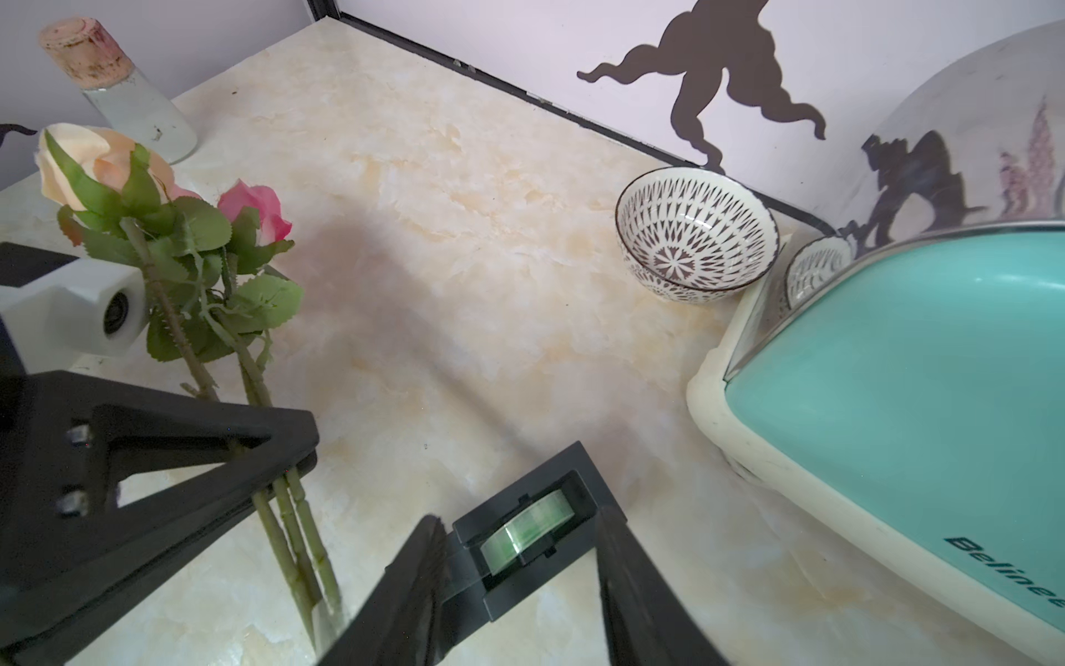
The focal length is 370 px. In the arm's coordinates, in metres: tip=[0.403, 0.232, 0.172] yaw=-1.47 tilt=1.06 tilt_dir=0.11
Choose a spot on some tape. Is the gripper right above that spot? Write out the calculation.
Tape: at (531, 528)
Spot straight below the gripper: (523, 559)
Error right in the picture ≈ 0.003 m
Error up in the picture ≈ 0.011 m
Picture right, in the arm's axes = (cos(yaw), sin(yaw)) = (cos(-1.47), sin(-1.47)) = (0.101, -0.995)
Picture up, in the arm's axes = (-sin(yaw), cos(yaw)) = (0.995, 0.101)
Move = error right * picture right + error up * picture up = 0.003 * (0.101, -0.995) + 0.011 * (0.995, 0.101) = (0.011, -0.002) m
Target = tip + move = (0.403, 0.232) + (0.011, -0.002) = (0.414, 0.230) m
Length of the move = sqrt(0.011^2 + (-0.002)^2) = 0.011 m
Lined up (within 0.02 m)? 0.011 < 0.02, so yes
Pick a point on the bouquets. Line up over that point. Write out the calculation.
Bouquets: at (189, 248)
Spot straight below the gripper: (523, 559)
Error right in the picture ≈ -0.180 m
Error up in the picture ≈ 0.130 m
Picture right, in the arm's axes = (cos(yaw), sin(yaw)) = (cos(-1.47), sin(-1.47)) = (0.101, -0.995)
Picture up, in the arm's axes = (-sin(yaw), cos(yaw)) = (0.995, 0.101)
Move = error right * picture right + error up * picture up = -0.180 * (0.101, -0.995) + 0.130 * (0.995, 0.101) = (0.111, 0.192) m
Target = tip + move = (0.403, 0.232) + (0.111, 0.192) = (0.514, 0.424) m
Length of the move = sqrt(0.111^2 + 0.192^2) = 0.222 m
Lined up to begin with (within 0.02 m)? 0.222 >= 0.02, so no
